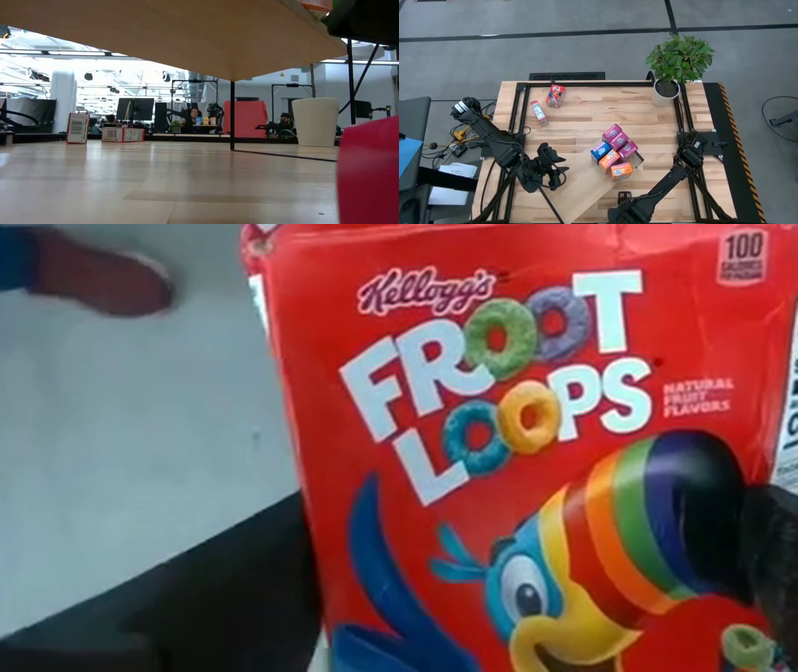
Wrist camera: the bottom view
Q1. distance camera the red cereal box near 568,438
(Unit: centimetres) Tell me briefly.
A1. Depth: 8.6 cm.

Q2. The spot at 650,566 nearer to the lens than the spot at 23,405? Answer yes or no.
A2. yes

Q3. Give the depth of the spot at 602,356 relative to the camera. (Unit: centimetres) Tell me briefly.
A3. Its depth is about 8.2 cm.

Q4. distance from camera to the spot at 383,551? (Unit: centimetres) Tell me briefly.
A4. Roughly 9.2 cm from the viewpoint.

Q5. please estimate depth for the spot at 632,310
(Unit: centimetres) Tell me briefly.
A5. Depth: 7.9 cm.

